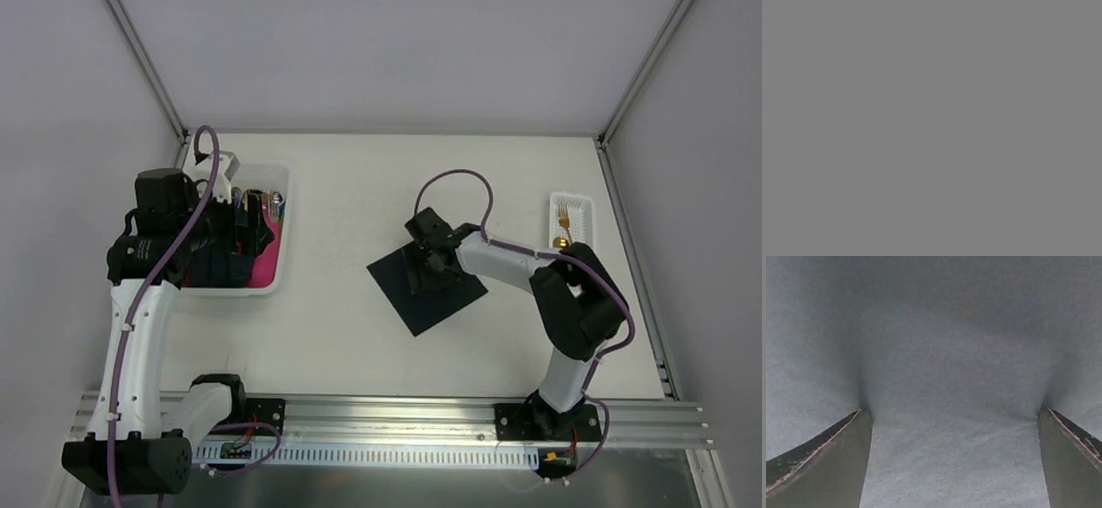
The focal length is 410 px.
Please compare the surface at (993, 305) and the surface at (1048, 404) and say which is nearer to the camera. Format: JSON
Answer:
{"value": "surface at (993, 305)"}
The napkin @ (966, 276) to the surface at (791, 433), how far? Measure in cm. A rough figure will do. Format: JSON
Answer:
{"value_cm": 9}
Is the surface at (912, 289) nearer the camera than the surface at (892, 394) is? Format: JSON
Answer:
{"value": true}
How distant is the surface at (1048, 404) from the surface at (840, 311)? Measure in cm. A rough figure will do. Format: JSON
Answer:
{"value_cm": 8}
